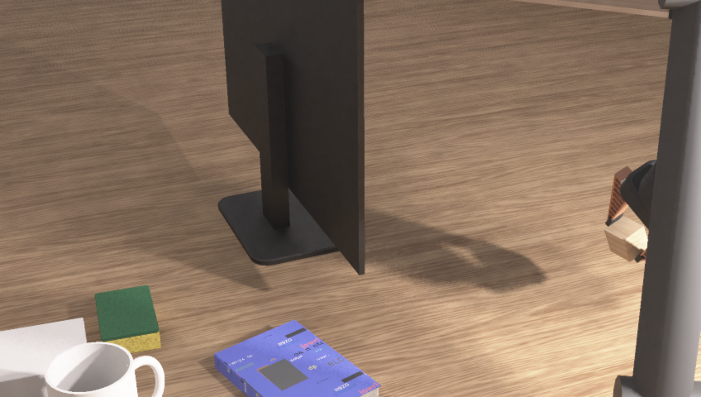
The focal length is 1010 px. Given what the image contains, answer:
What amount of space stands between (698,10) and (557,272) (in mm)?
625

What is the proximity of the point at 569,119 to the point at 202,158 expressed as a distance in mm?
688

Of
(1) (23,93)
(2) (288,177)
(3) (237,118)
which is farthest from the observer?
(1) (23,93)

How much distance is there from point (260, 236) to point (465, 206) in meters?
0.33

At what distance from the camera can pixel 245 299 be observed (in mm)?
1345

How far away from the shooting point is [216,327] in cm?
128.7

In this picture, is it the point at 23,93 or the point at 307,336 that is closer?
the point at 307,336

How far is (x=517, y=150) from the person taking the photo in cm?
177.1

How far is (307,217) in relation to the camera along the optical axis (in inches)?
60.34

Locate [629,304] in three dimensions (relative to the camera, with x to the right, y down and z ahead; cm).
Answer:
(36.7, 14.0, 132.5)

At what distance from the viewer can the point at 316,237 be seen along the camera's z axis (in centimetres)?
147.5

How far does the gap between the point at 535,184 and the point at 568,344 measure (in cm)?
45.3

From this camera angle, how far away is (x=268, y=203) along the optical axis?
4.929 ft

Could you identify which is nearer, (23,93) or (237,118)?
(237,118)

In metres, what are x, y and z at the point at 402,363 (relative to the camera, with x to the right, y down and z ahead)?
(0.062, 0.199, 1.215)

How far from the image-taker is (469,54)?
2236 millimetres

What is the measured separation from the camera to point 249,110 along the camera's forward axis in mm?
1611

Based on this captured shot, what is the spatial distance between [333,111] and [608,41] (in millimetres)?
1253

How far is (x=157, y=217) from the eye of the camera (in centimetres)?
155.9

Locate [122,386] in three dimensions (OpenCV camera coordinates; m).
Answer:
(-0.231, 0.190, 1.021)

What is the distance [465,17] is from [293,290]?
1.30m

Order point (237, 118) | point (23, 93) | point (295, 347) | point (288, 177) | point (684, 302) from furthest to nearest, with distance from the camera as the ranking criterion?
1. point (23, 93)
2. point (237, 118)
3. point (288, 177)
4. point (295, 347)
5. point (684, 302)

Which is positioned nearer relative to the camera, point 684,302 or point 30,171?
point 684,302
